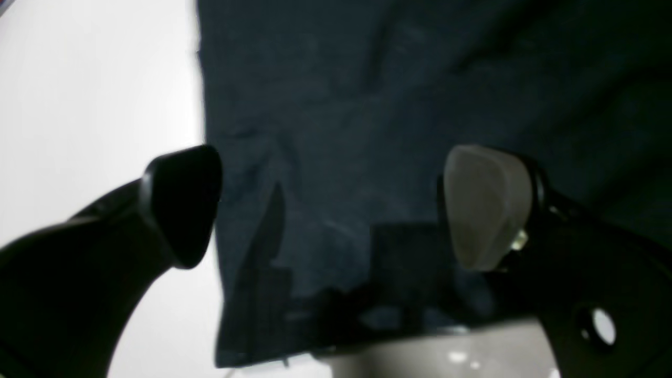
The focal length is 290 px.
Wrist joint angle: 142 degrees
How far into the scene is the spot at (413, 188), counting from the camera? Approx. 148 millimetres.
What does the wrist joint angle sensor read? 142 degrees
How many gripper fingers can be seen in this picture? Two gripper fingers can be seen.
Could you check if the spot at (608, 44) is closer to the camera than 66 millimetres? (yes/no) No.
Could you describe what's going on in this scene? A dark navy fabric with soft creases is spread over a pale, whitish surface. Two dark gripper fingers reach in from the left and right sides, held apart with nothing clearly gripped between them.
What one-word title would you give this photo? Fabric
